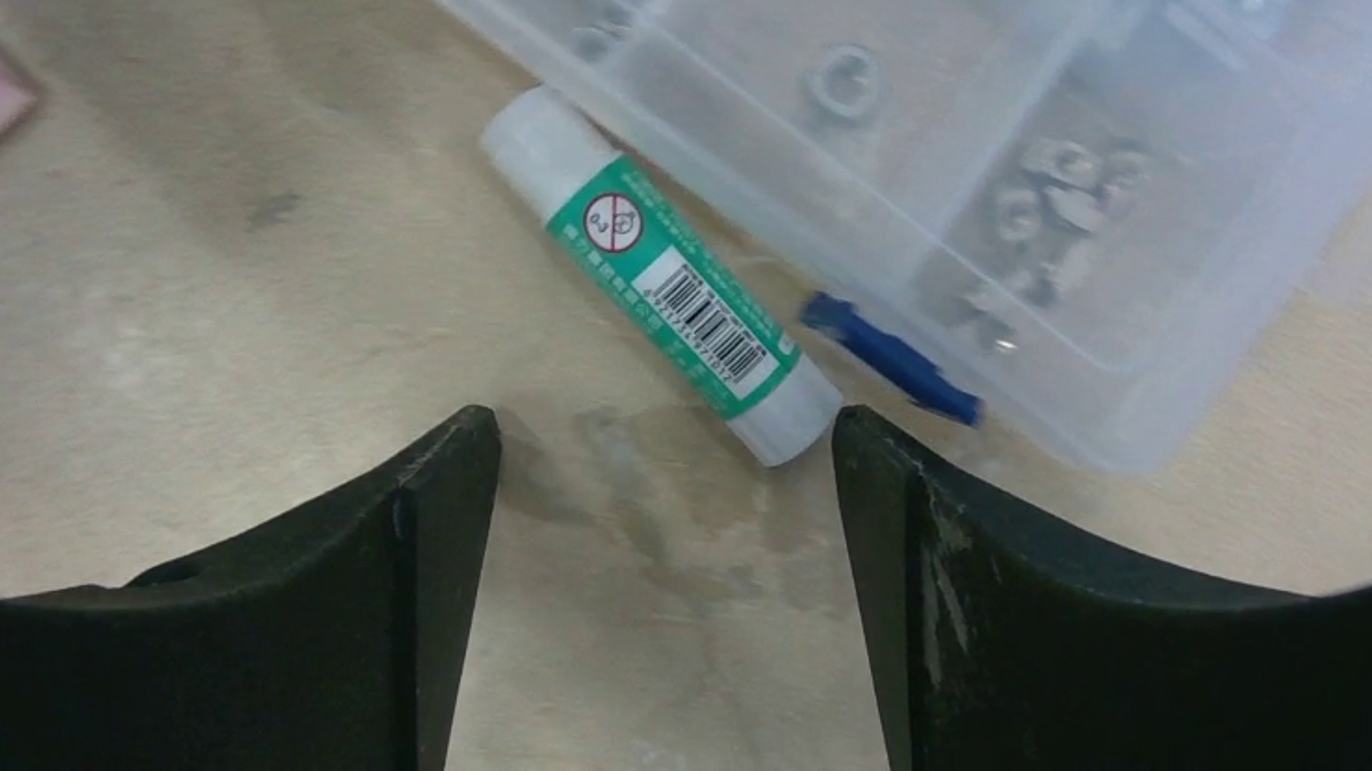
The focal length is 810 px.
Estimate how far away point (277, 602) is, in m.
0.09
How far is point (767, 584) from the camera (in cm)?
16.3
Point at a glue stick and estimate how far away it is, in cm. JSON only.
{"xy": [602, 209], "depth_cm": 13.6}
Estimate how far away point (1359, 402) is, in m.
0.17
